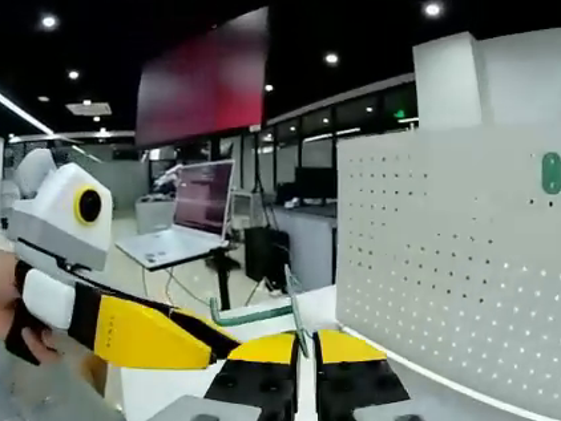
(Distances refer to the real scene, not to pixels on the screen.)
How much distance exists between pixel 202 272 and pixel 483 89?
3.533 metres

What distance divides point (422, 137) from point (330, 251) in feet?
6.515

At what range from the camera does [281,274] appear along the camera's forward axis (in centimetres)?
268.5

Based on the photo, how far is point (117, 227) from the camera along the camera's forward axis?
4.519 m

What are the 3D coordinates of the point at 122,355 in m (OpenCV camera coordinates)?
(-0.062, 0.056, 0.086)

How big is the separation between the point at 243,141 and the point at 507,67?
221.27 inches

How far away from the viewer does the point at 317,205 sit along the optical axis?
301.8 centimetres

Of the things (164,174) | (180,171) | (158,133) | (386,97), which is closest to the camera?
(158,133)

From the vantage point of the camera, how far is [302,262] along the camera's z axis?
2565 millimetres

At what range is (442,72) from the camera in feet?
7.223

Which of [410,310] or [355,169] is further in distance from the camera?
[355,169]

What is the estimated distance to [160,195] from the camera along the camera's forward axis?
13.905ft

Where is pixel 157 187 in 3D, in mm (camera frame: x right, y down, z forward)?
(-2120, -372, 4503)

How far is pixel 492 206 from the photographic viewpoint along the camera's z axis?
0.854 feet

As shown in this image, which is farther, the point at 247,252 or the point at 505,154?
the point at 247,252

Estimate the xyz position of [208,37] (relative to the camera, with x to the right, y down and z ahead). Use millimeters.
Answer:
(-229, -513, 709)

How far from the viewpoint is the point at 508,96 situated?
1.831 m

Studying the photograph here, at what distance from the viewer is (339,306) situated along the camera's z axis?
53.2 centimetres

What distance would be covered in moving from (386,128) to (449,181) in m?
3.781

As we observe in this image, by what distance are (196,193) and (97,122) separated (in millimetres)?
5901

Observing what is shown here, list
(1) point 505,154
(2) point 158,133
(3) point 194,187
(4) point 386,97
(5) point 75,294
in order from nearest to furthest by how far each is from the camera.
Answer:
(5) point 75,294 → (1) point 505,154 → (2) point 158,133 → (3) point 194,187 → (4) point 386,97

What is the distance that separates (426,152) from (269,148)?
5.704 meters

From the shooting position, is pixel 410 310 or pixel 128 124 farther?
pixel 128 124
